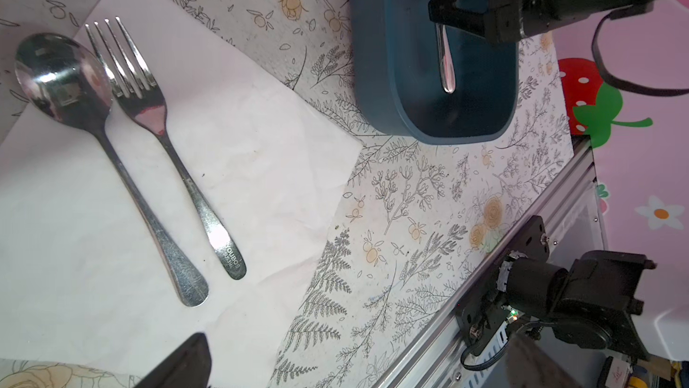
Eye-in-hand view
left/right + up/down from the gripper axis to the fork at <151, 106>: Left by 12.6 cm, up by 3.2 cm
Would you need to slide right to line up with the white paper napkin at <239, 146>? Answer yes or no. No
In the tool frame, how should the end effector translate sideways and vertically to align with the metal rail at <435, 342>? Right by 8.7 cm, down by 23.0 cm
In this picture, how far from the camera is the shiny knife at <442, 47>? 30.0 cm
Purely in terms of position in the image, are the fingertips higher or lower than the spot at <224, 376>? Higher
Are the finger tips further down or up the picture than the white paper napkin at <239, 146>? Down
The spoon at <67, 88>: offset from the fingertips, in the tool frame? Left by 14.7 cm, up by 5.0 cm, forward by 10.2 cm
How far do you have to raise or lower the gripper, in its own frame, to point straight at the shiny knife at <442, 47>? Up by 4.9 cm
